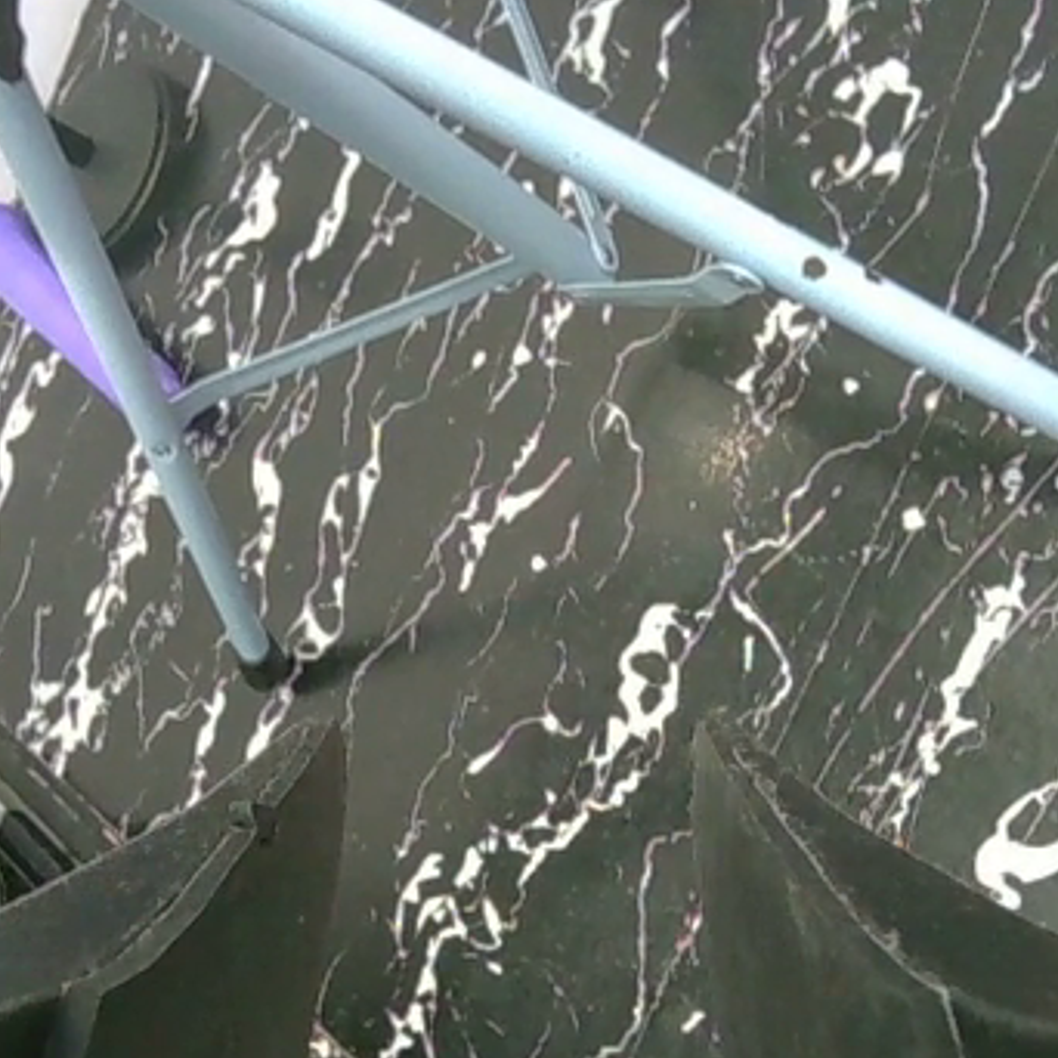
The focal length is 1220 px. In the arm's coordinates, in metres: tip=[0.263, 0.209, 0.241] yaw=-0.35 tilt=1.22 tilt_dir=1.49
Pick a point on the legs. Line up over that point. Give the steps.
Legs: at (620, 143)
Spot straight below the gripper: (1021, 843)
Offset right in the image ~ -0.021 m
Offset up in the image ~ 0.132 m
Image right, in the arm's axes = (cos(yaw), sin(yaw)) = (cos(-0.35), sin(-0.35)) = (0.939, -0.343)
Image up, in the arm's axes = (-sin(yaw), cos(yaw)) = (0.343, 0.939)
Move = offset right * image right + offset up * image up = -0.021 * (0.939, -0.343) + 0.132 * (0.343, 0.939) = (0.026, 0.131) m
Goal = tip + move = (0.263, 0.209) + (0.026, 0.131) = (0.289, 0.340) m
Distance to move = sqrt(0.026**2 + 0.131**2) = 0.134 m
Lined up already (within 0.02 m)? 0.134 >= 0.02, so no
